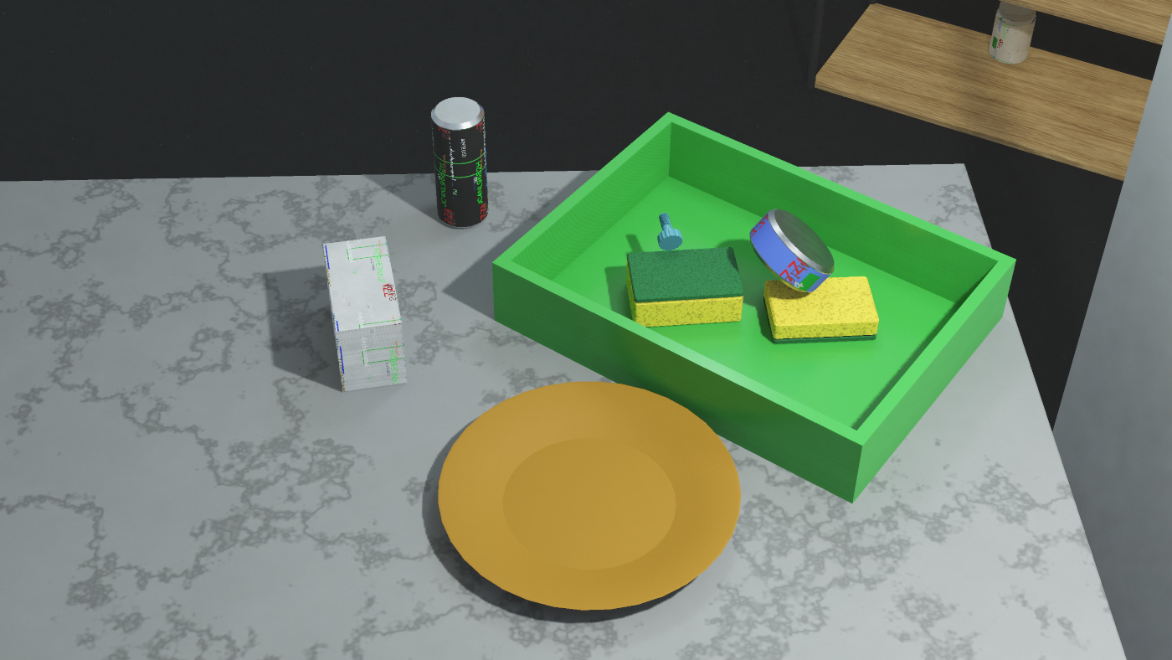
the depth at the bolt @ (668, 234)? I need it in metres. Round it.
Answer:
1.7 m.
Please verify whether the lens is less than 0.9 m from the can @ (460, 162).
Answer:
No.
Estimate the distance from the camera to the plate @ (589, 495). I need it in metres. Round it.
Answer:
1.5 m.
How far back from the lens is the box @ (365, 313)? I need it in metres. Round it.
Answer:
1.6 m.
